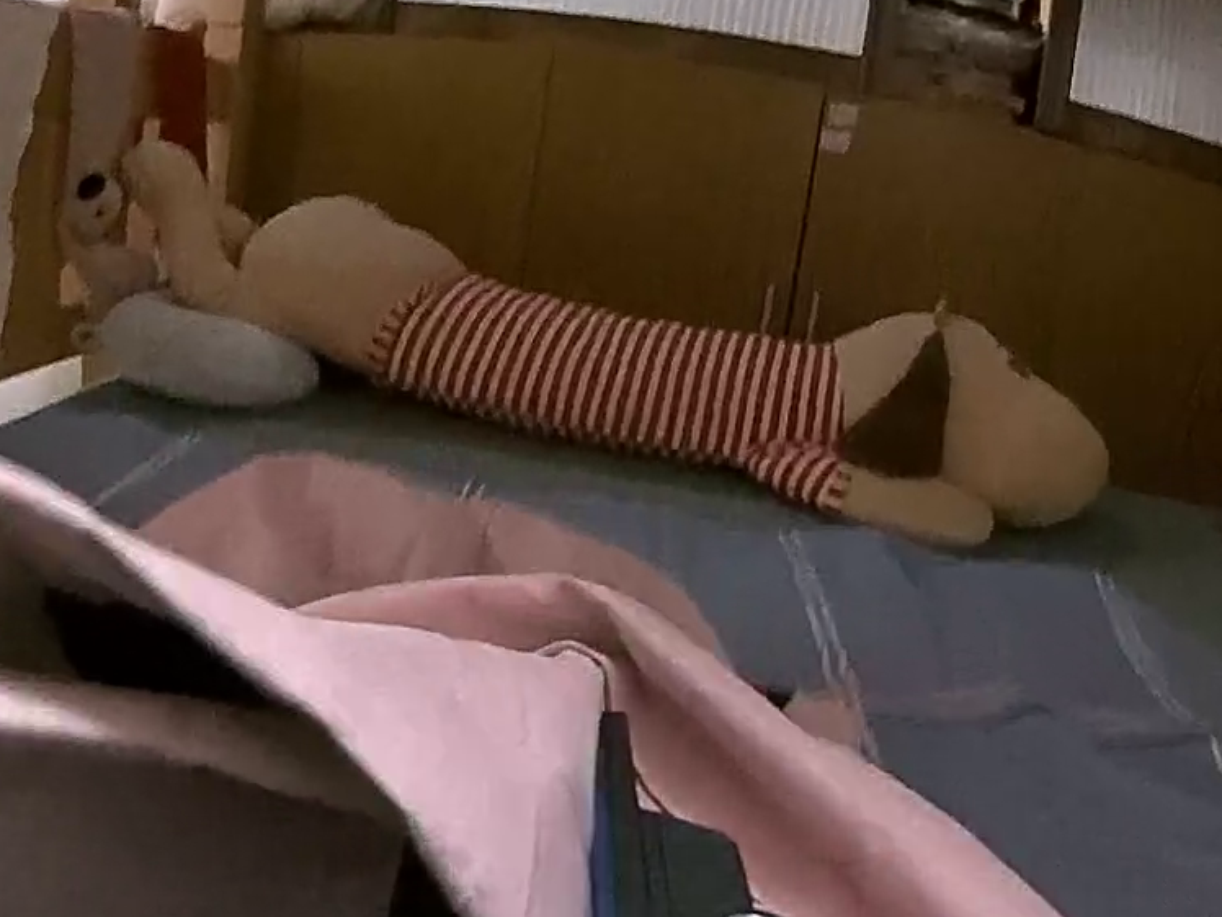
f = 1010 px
Check the length of the striped shirt. Round it. Write numbers in words.
Fifty-three centimetres.
What does the striped shirt measure across? Round it. Write numbers in words.
Fifteen centimetres.
